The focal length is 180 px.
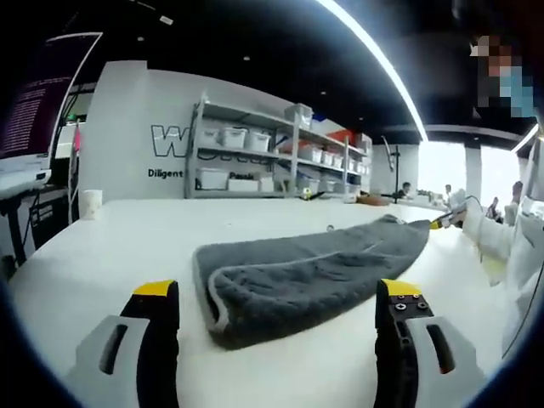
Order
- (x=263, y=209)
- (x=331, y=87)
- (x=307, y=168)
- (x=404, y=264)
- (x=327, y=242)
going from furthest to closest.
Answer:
(x=307, y=168)
(x=331, y=87)
(x=263, y=209)
(x=327, y=242)
(x=404, y=264)

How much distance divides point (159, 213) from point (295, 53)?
2.692 meters

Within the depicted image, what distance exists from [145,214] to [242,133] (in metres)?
1.884

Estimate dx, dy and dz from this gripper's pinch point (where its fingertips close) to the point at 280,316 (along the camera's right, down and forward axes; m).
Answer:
(0.007, 0.044, 0.006)

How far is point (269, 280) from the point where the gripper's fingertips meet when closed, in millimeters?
77

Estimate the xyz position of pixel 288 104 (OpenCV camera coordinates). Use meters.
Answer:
(0.279, -2.065, 3.369)

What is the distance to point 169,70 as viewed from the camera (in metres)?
1.828

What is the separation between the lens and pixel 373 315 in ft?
0.452

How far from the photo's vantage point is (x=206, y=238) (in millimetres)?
346

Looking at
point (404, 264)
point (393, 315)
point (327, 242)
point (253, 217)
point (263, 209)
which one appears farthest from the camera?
point (263, 209)

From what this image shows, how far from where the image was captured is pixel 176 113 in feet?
6.892

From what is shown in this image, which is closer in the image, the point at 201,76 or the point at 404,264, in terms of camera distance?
the point at 404,264

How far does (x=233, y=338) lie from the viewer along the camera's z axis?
11.1 cm

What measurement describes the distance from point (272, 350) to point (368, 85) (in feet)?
12.489

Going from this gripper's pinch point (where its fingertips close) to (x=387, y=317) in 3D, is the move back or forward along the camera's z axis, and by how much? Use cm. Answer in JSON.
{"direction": "back", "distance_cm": 6.1}

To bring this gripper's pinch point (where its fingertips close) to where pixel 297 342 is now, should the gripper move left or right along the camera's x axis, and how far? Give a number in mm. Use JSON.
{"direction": "right", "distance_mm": 21}

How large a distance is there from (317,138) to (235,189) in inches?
77.44

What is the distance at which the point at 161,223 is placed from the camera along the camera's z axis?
0.415m

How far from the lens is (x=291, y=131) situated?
120.58 inches

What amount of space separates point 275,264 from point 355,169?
14.195 feet

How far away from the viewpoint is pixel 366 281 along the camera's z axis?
7.41 inches

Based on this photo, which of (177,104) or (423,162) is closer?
(177,104)

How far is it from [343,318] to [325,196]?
1494 millimetres

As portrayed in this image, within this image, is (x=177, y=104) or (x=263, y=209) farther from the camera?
(x=177, y=104)

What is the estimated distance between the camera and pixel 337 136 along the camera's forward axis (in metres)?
4.505

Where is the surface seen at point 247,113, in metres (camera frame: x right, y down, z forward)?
(-0.379, -1.246, 2.253)

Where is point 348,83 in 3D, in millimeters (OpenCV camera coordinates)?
(1365, -2222, 2593)
